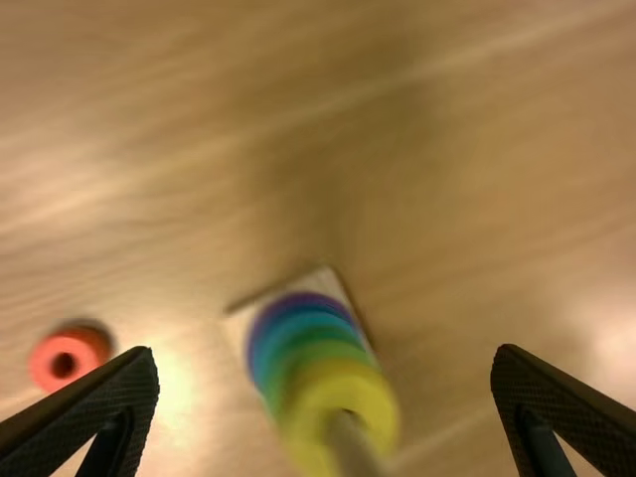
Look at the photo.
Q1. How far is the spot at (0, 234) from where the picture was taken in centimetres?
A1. 25.0 cm

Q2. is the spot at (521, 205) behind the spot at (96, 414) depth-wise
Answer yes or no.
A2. yes

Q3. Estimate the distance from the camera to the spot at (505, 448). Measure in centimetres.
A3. 31.7 cm

